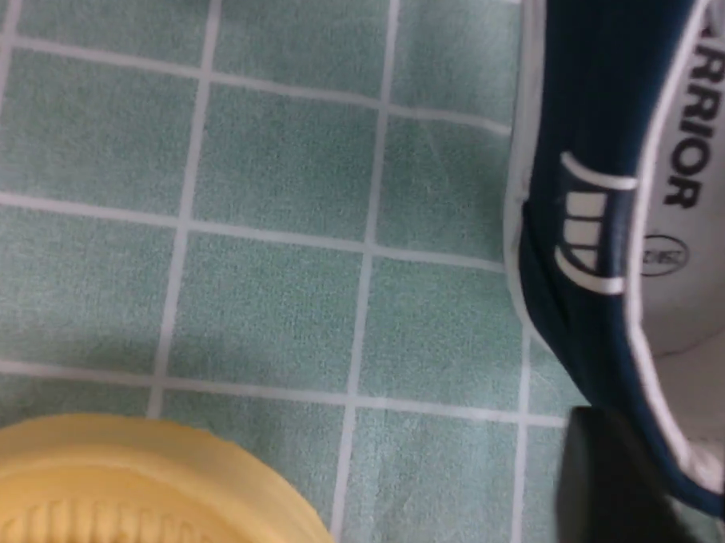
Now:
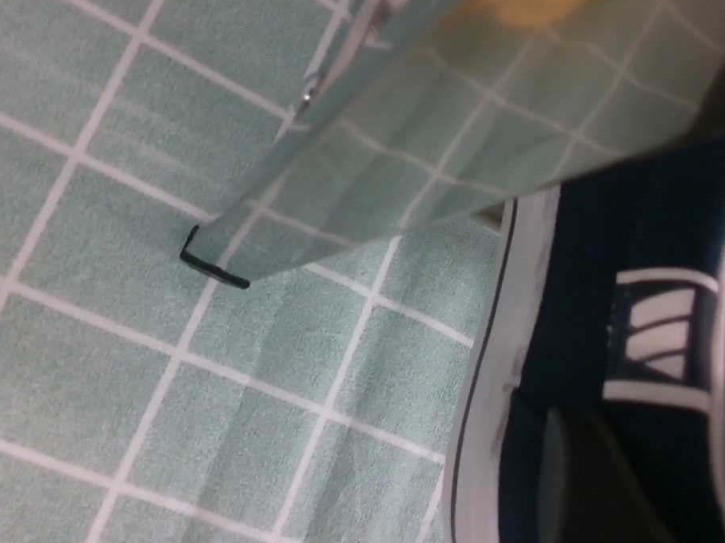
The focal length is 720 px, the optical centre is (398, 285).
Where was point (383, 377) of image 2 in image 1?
[437, 58]
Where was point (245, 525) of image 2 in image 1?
[334, 241]
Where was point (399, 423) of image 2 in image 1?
[470, 104]
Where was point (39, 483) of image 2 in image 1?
[104, 234]
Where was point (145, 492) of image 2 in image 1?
[217, 224]
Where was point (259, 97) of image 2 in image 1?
out of view
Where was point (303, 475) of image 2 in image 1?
[380, 179]
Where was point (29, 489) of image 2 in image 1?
[95, 242]
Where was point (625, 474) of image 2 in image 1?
on the gripper
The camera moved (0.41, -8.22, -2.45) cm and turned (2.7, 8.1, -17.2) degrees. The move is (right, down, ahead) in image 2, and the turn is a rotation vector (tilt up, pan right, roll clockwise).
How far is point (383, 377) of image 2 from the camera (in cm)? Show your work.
In image 1: (437, 58)
Lens distortion: small
Corrected for the turn = (437, 58) rotated by (-2.7, -8.1, 17.2) degrees = (396, 101)
Shift in y = 101 - 377 = -276 px
Pixels from centre = 101 - 285 = -184 px
Depth = (focal length * move down - pixels from centre * move ahead) / shift = (720 * (-8.22) - (-184) * (-2.45)) / (-276) = (-5918.4 - 450.8) / (-276) = -6369.2 / (-276) = 23.1 cm
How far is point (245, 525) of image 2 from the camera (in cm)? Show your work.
In image 1: (334, 241)
Lens distortion: small
Corrected for the turn = (334, 241) rotated by (-2.7, -8.1, 17.2) degrees = (242, 241)
Shift in y = 241 - 525 = -284 px
Pixels from centre = 241 - 285 = -44 px
Depth = (focal length * move down - pixels from centre * move ahead) / shift = (720 * (-8.22) - (-44) * (-2.45)) / (-284) = (-5918.4 - 107.8) / (-284) = -6026.2 / (-284) = 21.2 cm
